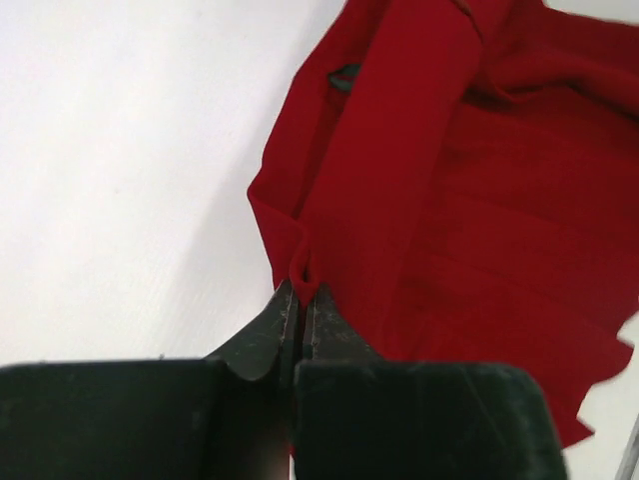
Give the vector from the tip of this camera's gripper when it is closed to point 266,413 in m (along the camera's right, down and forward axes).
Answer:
(-0.002, 0.007, -0.096)

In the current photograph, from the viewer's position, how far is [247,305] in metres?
0.337

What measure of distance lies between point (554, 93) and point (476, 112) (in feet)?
0.211

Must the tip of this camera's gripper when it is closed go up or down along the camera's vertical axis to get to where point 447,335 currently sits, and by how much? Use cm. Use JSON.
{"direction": "down", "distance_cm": 5.2}

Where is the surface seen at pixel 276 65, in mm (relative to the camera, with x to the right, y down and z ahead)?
(-43, -168, 363)

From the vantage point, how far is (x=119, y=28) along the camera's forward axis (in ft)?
1.221

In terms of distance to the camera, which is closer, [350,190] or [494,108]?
[350,190]

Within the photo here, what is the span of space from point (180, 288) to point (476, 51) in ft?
0.978

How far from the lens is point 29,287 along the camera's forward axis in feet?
1.129

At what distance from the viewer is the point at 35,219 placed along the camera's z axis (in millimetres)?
352

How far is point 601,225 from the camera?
0.982ft

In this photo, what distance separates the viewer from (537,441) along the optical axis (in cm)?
3.0

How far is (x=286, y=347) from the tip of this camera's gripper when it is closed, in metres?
0.065

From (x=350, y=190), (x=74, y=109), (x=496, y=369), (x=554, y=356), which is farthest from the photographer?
(x=74, y=109)

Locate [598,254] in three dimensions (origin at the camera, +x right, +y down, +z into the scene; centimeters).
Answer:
(21.3, 0.7, 29.8)

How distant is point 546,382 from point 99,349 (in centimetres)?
36.6

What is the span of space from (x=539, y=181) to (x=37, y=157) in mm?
440

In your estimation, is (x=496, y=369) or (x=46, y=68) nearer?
(x=496, y=369)

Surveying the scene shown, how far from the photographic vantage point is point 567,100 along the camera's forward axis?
30.7cm

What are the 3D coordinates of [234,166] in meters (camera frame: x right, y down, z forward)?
(-0.080, -0.071, 0.352)

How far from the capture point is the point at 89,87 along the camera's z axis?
366 mm

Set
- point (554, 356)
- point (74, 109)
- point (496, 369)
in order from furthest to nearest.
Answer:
point (74, 109) > point (554, 356) > point (496, 369)

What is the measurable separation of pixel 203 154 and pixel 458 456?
0.360m

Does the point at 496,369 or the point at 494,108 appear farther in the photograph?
the point at 494,108

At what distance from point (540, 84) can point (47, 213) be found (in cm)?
43.6

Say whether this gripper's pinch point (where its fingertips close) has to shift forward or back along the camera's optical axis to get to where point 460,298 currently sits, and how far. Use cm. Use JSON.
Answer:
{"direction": "forward", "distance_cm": 14.5}

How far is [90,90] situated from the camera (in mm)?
365
